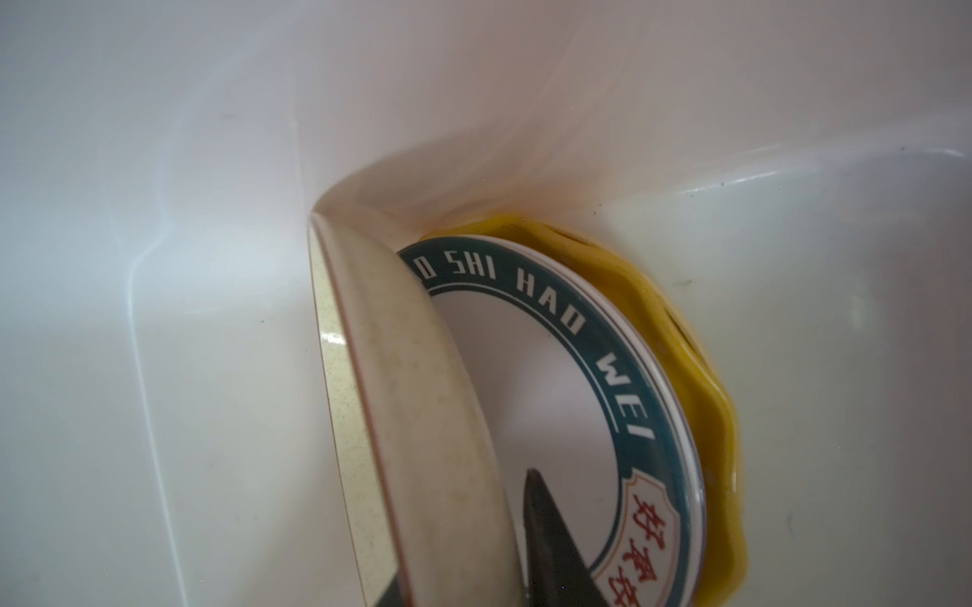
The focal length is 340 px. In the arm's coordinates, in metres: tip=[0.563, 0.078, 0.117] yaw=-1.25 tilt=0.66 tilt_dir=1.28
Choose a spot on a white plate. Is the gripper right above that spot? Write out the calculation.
White plate: pixel (552, 378)
Spot straight below the gripper: (556, 421)
Offset right in the picture ~ -0.001 m
Offset up in the picture ~ 0.017 m
Picture right, in the arm's axes = (cos(yaw), sin(yaw)) = (cos(-1.25), sin(-1.25)) = (0.315, -0.949)
Picture up, in the arm's axes = (-sin(yaw), cos(yaw)) = (0.949, 0.315)
Move = offset right * picture right + offset up * picture up = -0.001 * (0.315, -0.949) + 0.017 * (0.949, 0.315) = (0.016, 0.006) m
Target = tip + move = (0.563, 0.078) + (0.016, 0.006) = (0.579, 0.084) m
Length of the move = sqrt(0.016**2 + 0.006**2) = 0.017 m
Lined up (within 0.02 m)? 0.017 < 0.02, so yes
